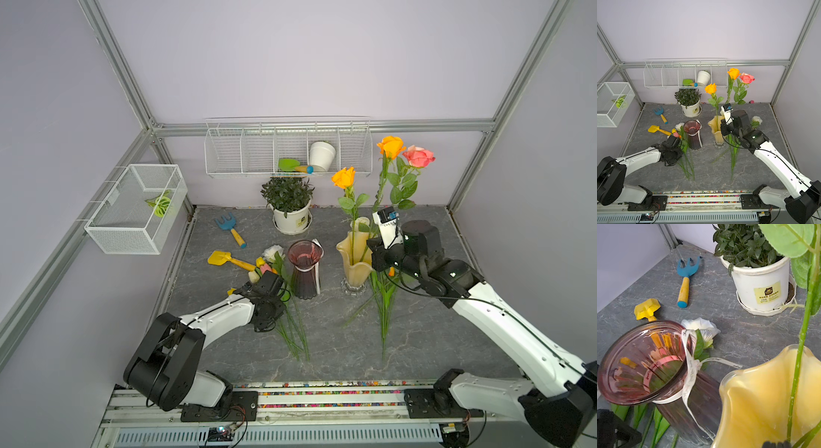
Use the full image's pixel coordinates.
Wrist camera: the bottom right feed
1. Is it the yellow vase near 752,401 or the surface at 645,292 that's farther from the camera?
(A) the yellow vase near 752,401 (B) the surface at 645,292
(B)
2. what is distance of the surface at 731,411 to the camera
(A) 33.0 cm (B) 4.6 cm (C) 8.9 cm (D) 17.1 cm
(D)
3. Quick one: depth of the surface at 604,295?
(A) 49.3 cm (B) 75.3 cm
(B)
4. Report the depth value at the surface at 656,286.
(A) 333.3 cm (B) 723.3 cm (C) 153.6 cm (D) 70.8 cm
(D)
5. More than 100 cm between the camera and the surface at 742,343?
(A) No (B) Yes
(A)
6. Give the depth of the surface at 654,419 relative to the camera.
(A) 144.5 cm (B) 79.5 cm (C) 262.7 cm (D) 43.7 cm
(D)
